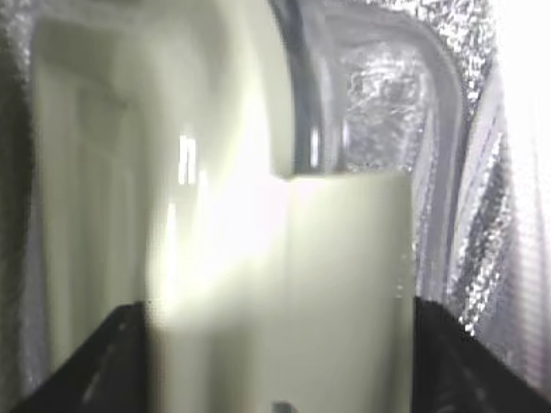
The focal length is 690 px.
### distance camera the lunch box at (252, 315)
It's roughly 3.5 in from the lens.

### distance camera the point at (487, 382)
It's roughly 3.5 in from the lens.

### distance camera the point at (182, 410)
It's roughly 3.9 in from the lens.

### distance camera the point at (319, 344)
It's roughly 3.6 in from the lens.

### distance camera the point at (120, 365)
It's roughly 3.8 in from the lens.

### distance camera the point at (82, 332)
It's roughly 5.8 in from the lens.

